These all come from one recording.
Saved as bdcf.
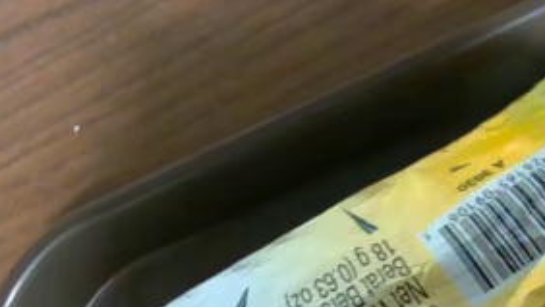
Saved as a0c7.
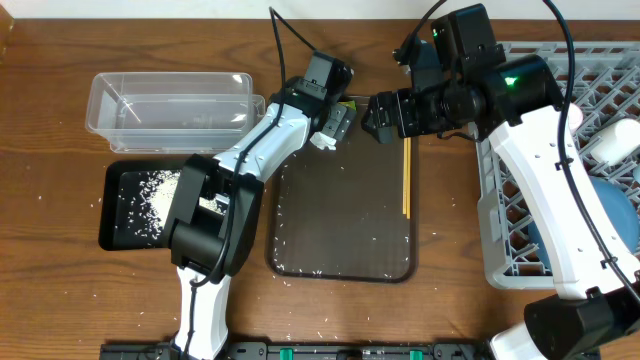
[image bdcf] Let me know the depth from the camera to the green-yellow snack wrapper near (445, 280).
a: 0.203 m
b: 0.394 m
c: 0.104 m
c
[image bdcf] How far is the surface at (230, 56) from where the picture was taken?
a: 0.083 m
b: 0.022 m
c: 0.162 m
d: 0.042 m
c
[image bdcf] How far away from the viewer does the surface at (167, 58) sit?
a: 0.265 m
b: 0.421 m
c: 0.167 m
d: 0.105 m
c
